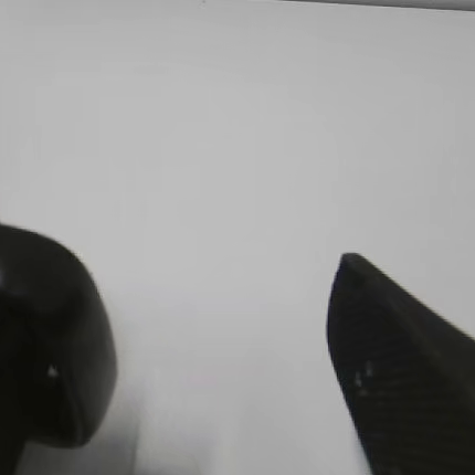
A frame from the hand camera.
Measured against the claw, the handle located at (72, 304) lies left.
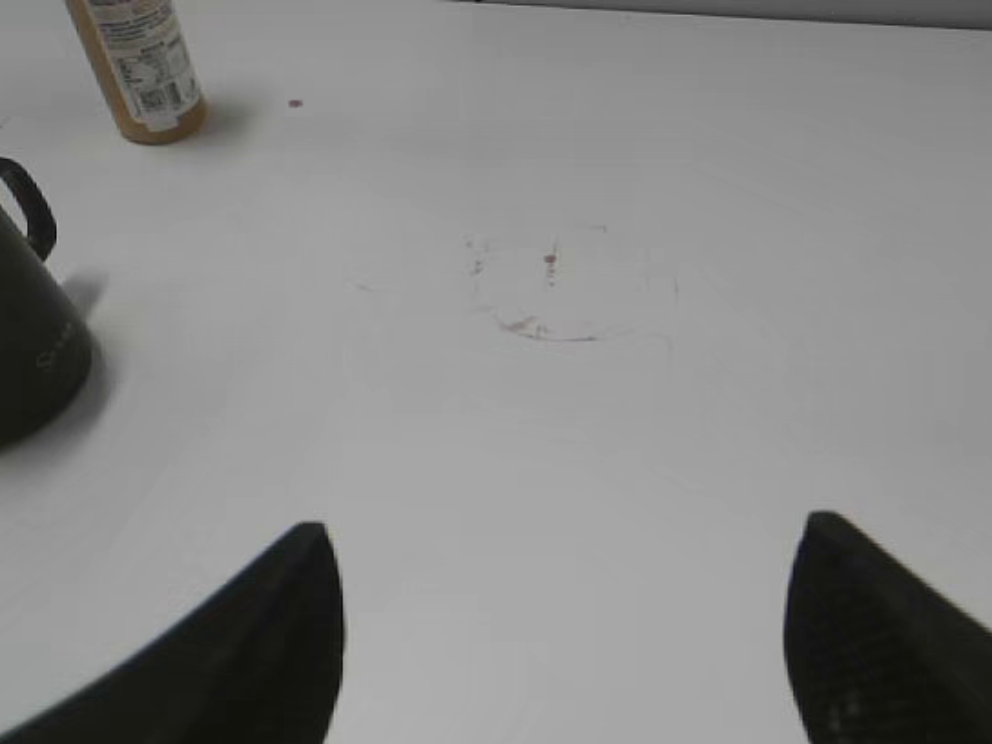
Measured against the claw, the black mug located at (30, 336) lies left.
